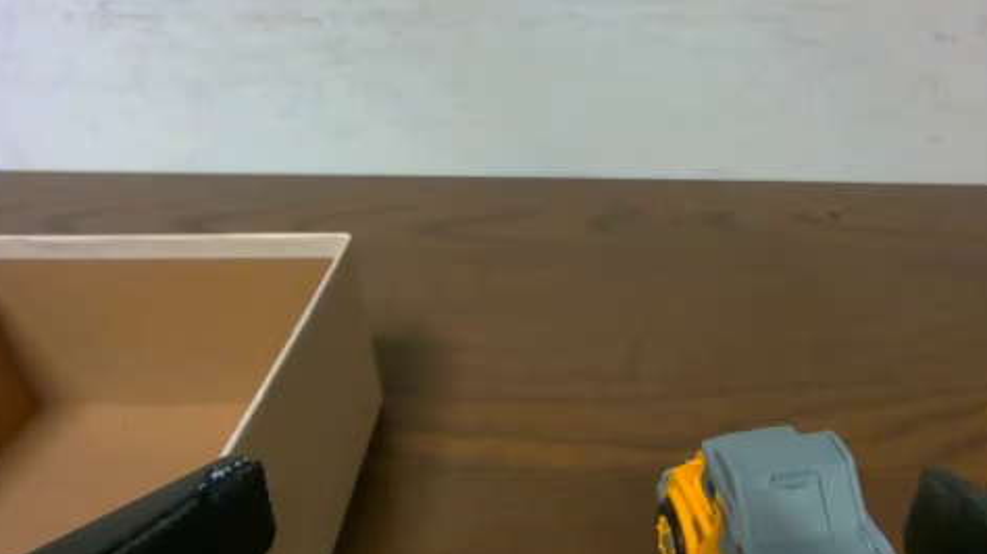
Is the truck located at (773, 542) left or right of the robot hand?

right

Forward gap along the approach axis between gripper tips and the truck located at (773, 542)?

Estimated 84 mm.

